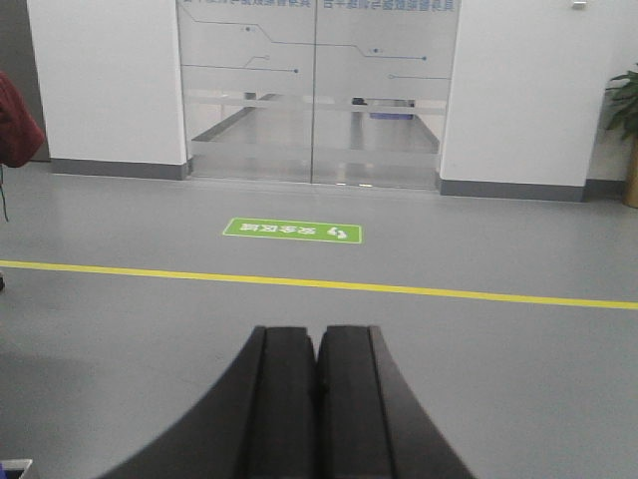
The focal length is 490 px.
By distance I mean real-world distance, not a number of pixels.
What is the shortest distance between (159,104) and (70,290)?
5.868 ft

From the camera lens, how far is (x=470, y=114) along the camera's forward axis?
10.622 feet

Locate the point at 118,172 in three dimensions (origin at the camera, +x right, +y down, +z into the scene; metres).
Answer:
(-1.392, -0.327, 3.575)

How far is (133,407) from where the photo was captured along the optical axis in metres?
1.381

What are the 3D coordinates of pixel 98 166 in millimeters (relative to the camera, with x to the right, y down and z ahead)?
(-1537, -370, 3577)

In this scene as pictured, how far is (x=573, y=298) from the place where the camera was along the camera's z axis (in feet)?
6.622

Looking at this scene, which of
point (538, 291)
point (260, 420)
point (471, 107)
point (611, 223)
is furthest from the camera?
point (471, 107)

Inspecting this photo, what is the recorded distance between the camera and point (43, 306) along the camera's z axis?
6.098 ft

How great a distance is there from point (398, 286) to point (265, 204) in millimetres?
1242

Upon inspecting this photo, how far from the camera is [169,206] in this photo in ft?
9.802

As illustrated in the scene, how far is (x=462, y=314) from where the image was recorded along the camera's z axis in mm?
1890

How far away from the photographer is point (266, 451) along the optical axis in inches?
3.49

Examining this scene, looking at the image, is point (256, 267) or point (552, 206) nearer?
point (256, 267)

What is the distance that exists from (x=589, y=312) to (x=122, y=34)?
3131mm

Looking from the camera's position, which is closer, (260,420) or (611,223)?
(260,420)

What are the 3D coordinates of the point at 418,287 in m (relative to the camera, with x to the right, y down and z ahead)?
(0.463, 0.301, 2.078)

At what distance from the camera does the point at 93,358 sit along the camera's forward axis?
1578 millimetres

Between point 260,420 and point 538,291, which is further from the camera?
point 538,291

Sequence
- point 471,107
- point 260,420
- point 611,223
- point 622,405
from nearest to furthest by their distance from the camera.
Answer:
point 260,420 < point 622,405 < point 611,223 < point 471,107

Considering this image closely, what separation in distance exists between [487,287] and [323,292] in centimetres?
71.1

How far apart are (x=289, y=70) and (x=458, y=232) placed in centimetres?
157.1

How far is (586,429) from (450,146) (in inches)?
88.21

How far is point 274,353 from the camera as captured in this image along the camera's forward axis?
4.49 inches
